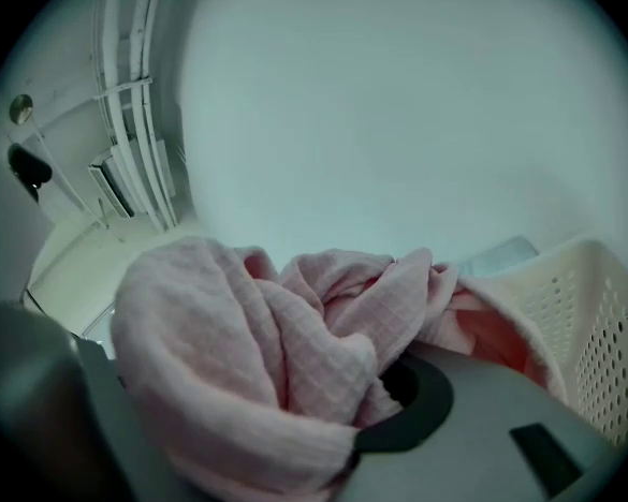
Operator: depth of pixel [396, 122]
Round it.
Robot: 13 inches.
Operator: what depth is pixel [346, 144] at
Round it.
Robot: 17 inches.
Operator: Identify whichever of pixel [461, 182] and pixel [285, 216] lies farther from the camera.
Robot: Pixel [285, 216].
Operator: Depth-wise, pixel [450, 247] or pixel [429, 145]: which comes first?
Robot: Pixel [429, 145].
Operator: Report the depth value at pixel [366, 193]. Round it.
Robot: 20 inches.
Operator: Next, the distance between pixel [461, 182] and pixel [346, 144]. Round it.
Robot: 13 inches.
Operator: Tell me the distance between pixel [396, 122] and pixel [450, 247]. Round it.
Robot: 16 inches.
